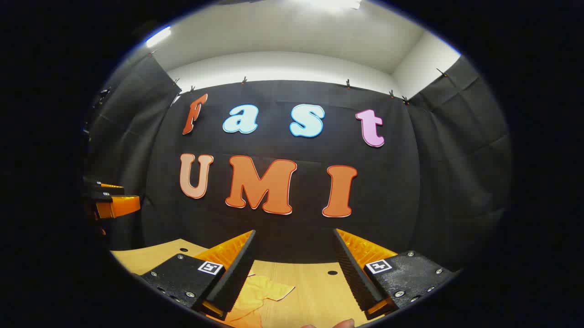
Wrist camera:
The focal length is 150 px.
(1) distance from camera to pixel <290, 163>?
a. 111.4 centimetres
b. 70.4 centimetres
Solution: b
(2) distance from camera to pixel <389, 129>?
a. 76.1 centimetres
b. 38.7 centimetres
Solution: a
(3) distance from camera to pixel <412, 170>?
a. 134.3 centimetres
b. 255.5 centimetres
c. 486.1 centimetres
d. 70.6 centimetres
Solution: d
